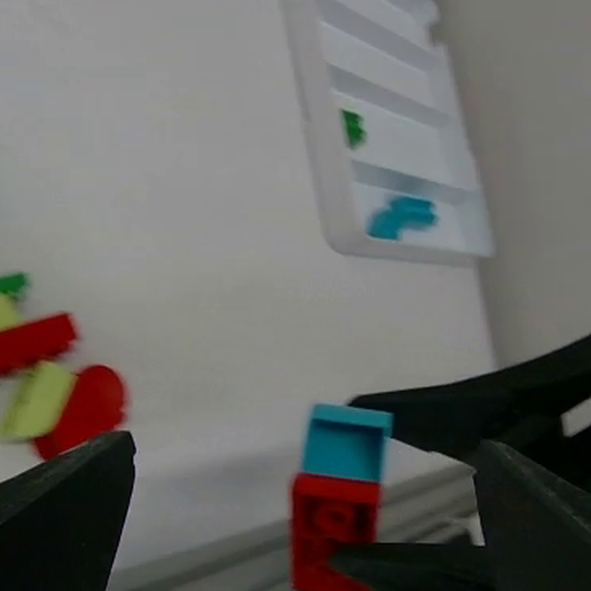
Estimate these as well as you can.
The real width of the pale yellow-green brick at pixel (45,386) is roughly 27 millimetres.
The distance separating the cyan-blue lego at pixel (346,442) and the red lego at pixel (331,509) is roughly 31 millimetres.
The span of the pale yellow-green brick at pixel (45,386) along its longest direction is 46 millimetres.
